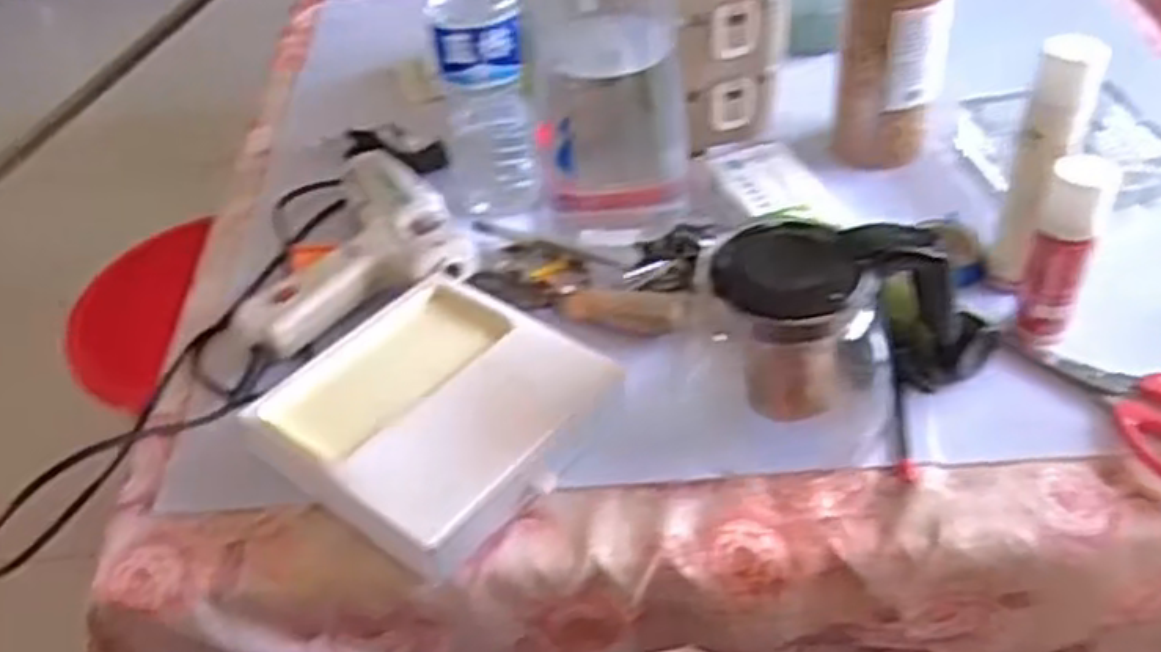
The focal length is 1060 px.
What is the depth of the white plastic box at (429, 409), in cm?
61.3
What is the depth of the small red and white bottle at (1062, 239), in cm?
61.3
